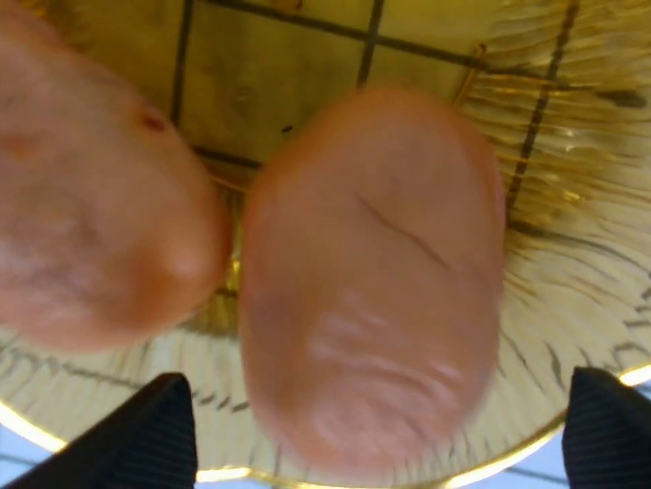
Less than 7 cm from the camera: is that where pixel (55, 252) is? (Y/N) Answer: N
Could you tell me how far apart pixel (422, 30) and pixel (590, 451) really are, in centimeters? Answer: Roughly 11.2 cm.
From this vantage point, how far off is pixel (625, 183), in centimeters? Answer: I'd say 16.9 cm.
